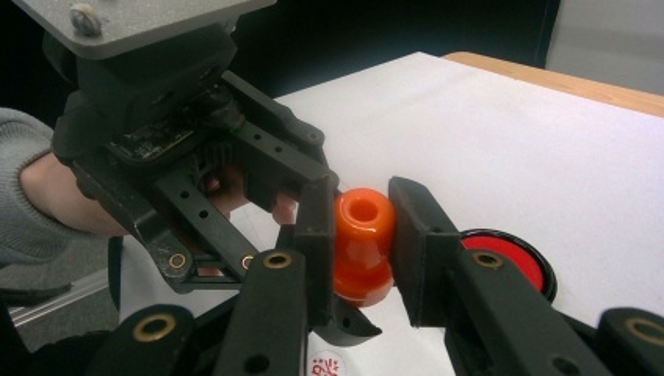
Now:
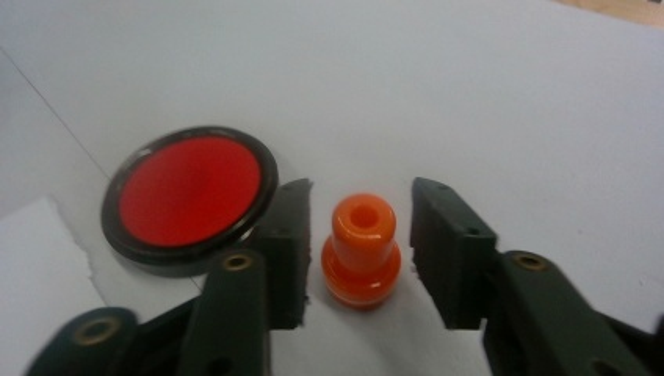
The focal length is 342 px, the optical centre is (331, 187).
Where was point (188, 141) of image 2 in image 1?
[476, 239]
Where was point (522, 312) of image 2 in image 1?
on the gripper
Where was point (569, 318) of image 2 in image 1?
on the gripper
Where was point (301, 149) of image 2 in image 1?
[554, 256]
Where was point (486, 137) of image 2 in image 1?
out of view
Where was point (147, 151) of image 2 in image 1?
hidden
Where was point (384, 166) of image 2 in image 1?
[633, 282]
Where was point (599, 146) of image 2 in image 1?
out of view
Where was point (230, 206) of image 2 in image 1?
hidden
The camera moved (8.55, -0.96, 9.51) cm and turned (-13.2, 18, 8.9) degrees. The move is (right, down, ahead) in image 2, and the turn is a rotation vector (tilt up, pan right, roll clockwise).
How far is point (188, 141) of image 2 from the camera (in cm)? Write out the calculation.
In image 1: (476, 239)
Lens distortion: small
Corrected for the turn = (476, 239) rotated by (13.2, -18, -8.9) degrees = (360, 145)
Disparity in x = 360 - 188 = 172 px
Pixels from centre = 360 - 331 = 29 px
Depth = (focal length · move right - pixels from centre · move ahead) / disparity = (342 · 8.55 - 29 · 9.51) / 172 = (2924.1 - 275.79) / 172 = 2648.31 / 172 = 15.4 cm
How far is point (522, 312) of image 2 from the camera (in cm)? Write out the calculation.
In image 1: it moves with the camera, so can't triangulate
Depth ≈ 5.6 cm
